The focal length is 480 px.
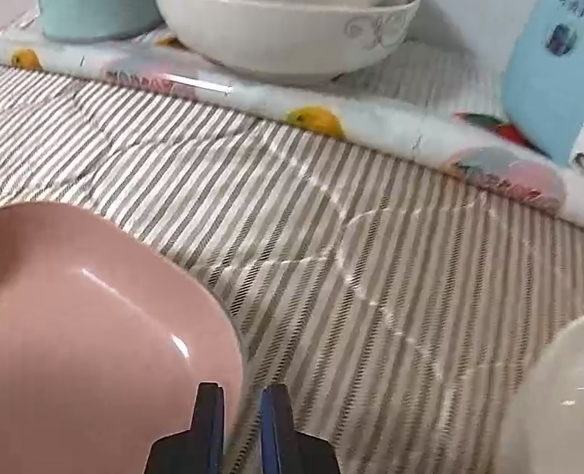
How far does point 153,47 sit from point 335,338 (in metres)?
0.275

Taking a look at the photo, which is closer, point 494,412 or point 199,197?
point 494,412

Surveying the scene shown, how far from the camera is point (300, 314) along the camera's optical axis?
22.3 centimetres

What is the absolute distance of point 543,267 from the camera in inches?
10.06

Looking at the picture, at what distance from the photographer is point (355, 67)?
30.3 centimetres

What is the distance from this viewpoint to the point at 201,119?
1.018ft

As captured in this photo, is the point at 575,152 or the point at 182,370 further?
the point at 575,152

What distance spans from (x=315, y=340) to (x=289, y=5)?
0.182m

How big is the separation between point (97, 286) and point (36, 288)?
0.030m

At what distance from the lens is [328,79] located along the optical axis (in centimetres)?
31.8

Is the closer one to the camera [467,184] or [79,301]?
[79,301]

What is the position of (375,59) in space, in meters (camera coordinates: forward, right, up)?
(0.306, 0.058, 0.121)

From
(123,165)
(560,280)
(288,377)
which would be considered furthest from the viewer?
(123,165)

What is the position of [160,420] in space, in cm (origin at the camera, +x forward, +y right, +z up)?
(16.5, -4.9, -6.9)

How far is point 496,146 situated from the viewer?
0.900 feet

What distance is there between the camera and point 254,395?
195 millimetres

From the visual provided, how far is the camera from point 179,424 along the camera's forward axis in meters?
0.164

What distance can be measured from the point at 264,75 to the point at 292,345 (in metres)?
0.184

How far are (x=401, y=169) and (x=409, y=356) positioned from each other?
0.127 m

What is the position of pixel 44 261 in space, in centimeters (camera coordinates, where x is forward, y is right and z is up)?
(19.9, -11.5, -1.0)

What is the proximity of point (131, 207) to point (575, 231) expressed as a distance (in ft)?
0.921

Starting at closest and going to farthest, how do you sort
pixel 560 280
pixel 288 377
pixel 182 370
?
pixel 182 370 → pixel 288 377 → pixel 560 280

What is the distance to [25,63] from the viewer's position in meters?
0.336
